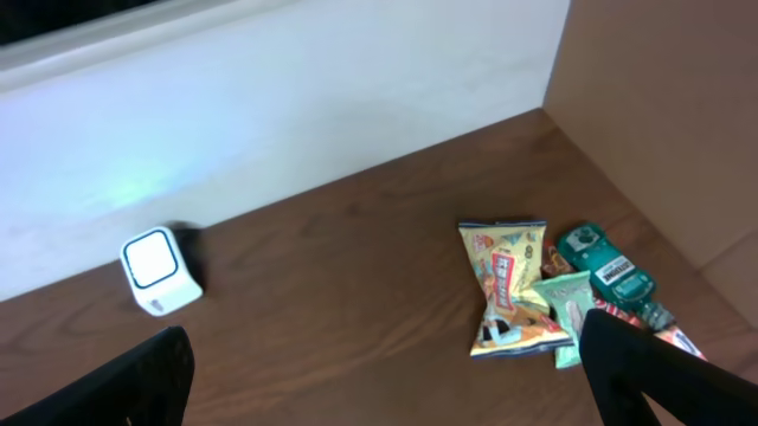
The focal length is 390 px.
Q1. In an unmirrored copy of the camera image, which side of the white barcode scanner seen at 164,284 would the green packet seen at 564,290 appear on: right or left?
Options: left | right
A1. right

Q2. If something is placed just left of the green packet seen at 564,290 in the picture, is it on the side of the green packet seen at 564,290 that faces the white barcode scanner seen at 164,284?
Options: no | yes
A2. yes

